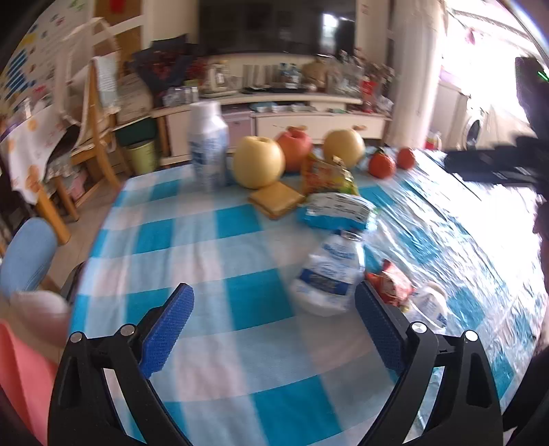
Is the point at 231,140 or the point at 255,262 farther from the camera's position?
the point at 231,140

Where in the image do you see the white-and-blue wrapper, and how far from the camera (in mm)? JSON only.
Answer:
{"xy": [329, 278], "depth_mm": 178}

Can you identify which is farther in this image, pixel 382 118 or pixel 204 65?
pixel 382 118

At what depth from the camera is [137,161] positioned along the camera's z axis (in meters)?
1.146

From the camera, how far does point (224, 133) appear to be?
0.269m

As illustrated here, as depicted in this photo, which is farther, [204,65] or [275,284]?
[204,65]

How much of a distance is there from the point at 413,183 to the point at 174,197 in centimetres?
44.1

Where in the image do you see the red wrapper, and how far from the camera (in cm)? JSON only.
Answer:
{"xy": [389, 285], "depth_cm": 15.8}

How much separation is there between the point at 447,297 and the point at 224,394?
0.248 m

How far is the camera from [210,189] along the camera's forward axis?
0.305 metres

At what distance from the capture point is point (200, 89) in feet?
3.432

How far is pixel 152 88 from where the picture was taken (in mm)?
929

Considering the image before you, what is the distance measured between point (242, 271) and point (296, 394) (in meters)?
0.128

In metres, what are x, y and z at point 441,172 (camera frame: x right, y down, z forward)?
(0.440, -0.146, 0.419)

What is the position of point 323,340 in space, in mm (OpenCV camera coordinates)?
(39, 95, 156)

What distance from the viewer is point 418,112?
1.274 meters

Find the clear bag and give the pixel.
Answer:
(429, 309)

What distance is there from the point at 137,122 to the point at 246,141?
122.4 centimetres

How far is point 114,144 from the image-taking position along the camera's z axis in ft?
3.299

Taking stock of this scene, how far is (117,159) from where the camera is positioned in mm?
1160
